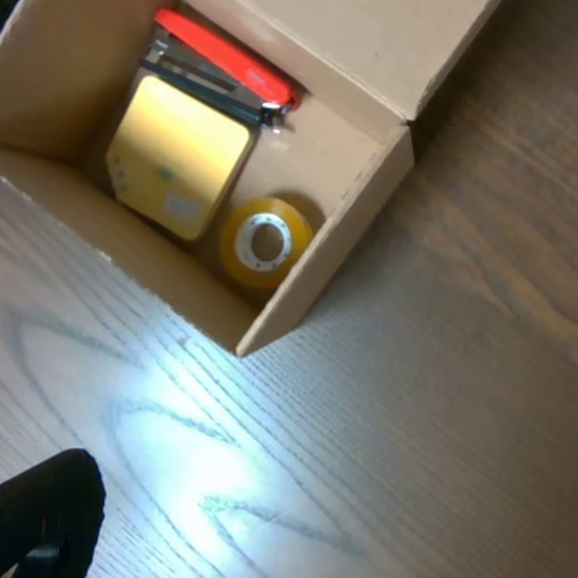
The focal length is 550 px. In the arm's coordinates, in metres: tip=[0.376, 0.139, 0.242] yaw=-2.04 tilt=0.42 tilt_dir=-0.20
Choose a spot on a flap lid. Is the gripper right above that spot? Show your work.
Flap lid: pixel (390, 36)
Going straight down, the gripper lands at: (403, 339)
Gap right in the picture ~ -0.002 m
Gap up in the picture ~ 0.144 m
Picture right, in the arm's axes = (cos(yaw), sin(yaw)) = (cos(-2.04), sin(-2.04)) = (-0.452, -0.892)
Picture up, in the arm's axes = (-sin(yaw), cos(yaw)) = (0.892, -0.452)
Move = gap right * picture right + gap up * picture up = -0.002 * (-0.452, -0.892) + 0.144 * (0.892, -0.452) = (0.129, -0.063) m
Goal = tip + move = (0.376, 0.139) + (0.129, -0.063) = (0.505, 0.076) m
Distance to move = sqrt(0.129**2 + (-0.063)**2) = 0.144 m
Lined up (within 0.02 m)? 0.144 >= 0.02, so no
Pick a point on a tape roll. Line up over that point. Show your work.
Tape roll: pixel (267, 213)
Going straight down, the gripper lands at: (403, 339)
Gap right in the picture ~ -0.082 m
Gap up in the picture ~ 0.078 m
Picture right, in the arm's axes = (cos(yaw), sin(yaw)) = (cos(-2.04), sin(-2.04)) = (-0.452, -0.892)
Picture up, in the arm's axes = (-sin(yaw), cos(yaw)) = (0.892, -0.452)
Move = gap right * picture right + gap up * picture up = -0.082 * (-0.452, -0.892) + 0.078 * (0.892, -0.452) = (0.107, 0.038) m
Goal = tip + move = (0.376, 0.139) + (0.107, 0.038) = (0.483, 0.177) m
Distance to move = sqrt(0.107**2 + 0.038**2) = 0.114 m
Already lined up (within 0.02 m)? 0.114 >= 0.02, so no
